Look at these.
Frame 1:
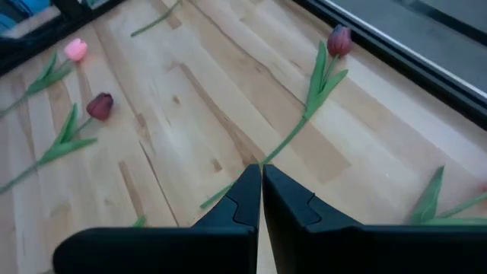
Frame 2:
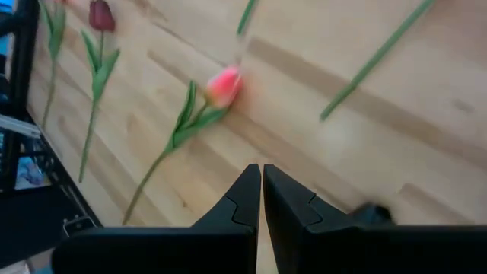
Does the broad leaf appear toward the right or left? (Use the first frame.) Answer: Left.
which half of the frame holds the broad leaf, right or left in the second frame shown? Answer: Left.
